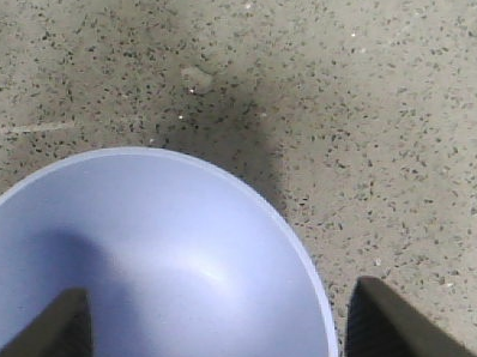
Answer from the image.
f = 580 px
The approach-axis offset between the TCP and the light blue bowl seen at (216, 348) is 11.5 cm.
